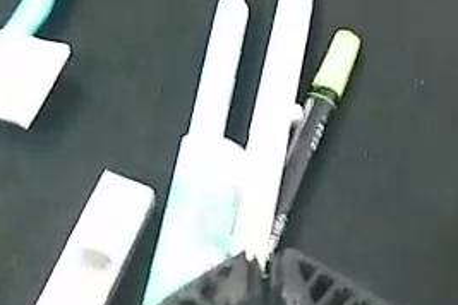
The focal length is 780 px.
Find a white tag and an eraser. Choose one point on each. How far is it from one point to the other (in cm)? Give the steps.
White tag: at (9, 83), depth ≈ 24.2 cm
Eraser: at (84, 276), depth ≈ 22.7 cm
Difference across the image ≈ 6.4 cm
Depth difference = 24.2 - 22.7 = 1.5 cm
Distance = √(difference across the image² + depth difference²) = √(6.4² + 1.5²) = 6.6 cm
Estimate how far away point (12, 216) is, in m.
0.239
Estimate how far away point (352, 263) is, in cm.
25.1
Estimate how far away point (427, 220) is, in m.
0.259
